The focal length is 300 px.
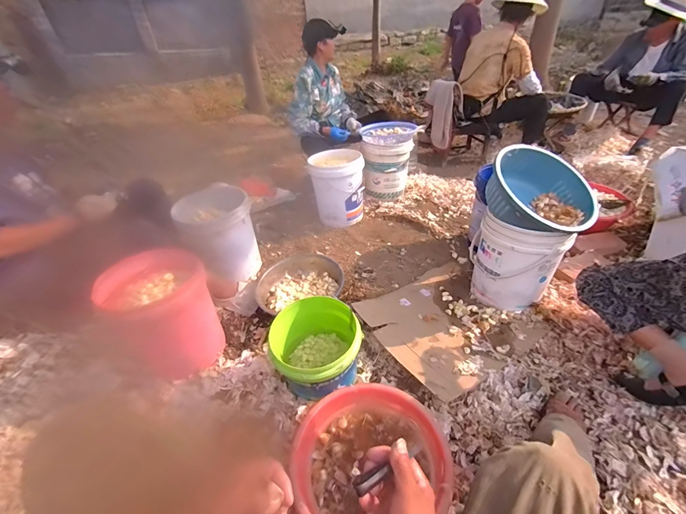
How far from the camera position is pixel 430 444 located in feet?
2.49

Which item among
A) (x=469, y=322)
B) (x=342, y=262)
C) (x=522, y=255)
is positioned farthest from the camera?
(x=342, y=262)

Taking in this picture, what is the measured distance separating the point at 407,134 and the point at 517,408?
1614mm

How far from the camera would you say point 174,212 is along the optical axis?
1.35 m

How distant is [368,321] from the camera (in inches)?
46.21

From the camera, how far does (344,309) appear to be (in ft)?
3.54

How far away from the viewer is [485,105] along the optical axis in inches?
91.89

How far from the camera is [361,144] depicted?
198.2 cm

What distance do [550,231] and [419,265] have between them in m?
0.64

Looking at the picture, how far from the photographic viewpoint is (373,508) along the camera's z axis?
0.40 metres

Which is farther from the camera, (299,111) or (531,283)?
(299,111)

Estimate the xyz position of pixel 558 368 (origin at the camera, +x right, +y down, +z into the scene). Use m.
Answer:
(0.707, 0.367, 0.987)

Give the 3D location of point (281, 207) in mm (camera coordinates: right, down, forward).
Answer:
(-450, -365, 2221)

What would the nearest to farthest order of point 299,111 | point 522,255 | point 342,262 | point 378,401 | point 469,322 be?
point 378,401 < point 522,255 < point 469,322 < point 342,262 < point 299,111

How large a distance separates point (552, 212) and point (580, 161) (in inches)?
65.27

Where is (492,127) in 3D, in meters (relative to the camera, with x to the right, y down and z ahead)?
(1.222, -1.058, 2.465)

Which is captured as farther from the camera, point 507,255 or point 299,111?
point 299,111

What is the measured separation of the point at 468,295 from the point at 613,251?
2.690 ft

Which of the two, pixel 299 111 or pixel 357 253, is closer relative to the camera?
pixel 357 253

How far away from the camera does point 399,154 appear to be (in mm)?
1959

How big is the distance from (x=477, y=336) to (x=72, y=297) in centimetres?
176.4

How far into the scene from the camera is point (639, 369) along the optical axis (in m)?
0.96

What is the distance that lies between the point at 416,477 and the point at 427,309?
897 millimetres
